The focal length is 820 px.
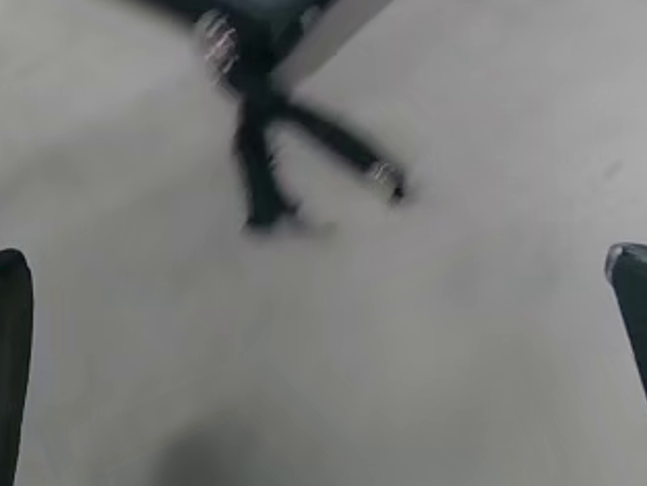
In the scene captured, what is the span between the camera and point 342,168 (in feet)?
0.54

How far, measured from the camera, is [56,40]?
0.19 meters

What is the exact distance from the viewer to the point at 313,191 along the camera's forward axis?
16.1cm

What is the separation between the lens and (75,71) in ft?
0.60

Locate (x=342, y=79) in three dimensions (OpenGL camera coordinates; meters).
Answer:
(0.004, 0.037, -0.186)

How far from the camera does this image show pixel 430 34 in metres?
0.20

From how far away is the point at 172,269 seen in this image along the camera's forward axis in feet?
0.48

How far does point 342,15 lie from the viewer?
20.4cm

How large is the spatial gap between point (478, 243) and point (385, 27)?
7.2 cm

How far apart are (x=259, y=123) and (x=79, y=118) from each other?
0.04 meters

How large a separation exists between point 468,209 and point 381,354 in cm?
3.8

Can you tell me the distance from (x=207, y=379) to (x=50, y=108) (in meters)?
0.08

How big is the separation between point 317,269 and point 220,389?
0.03 meters

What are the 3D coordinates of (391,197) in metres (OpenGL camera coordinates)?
(0.013, 0.009, -0.161)

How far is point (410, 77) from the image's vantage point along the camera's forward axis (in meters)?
0.19

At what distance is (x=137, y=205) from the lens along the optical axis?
15.6cm

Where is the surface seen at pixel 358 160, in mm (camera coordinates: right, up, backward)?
(7, 17, -167)

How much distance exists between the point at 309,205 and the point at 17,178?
5.9cm
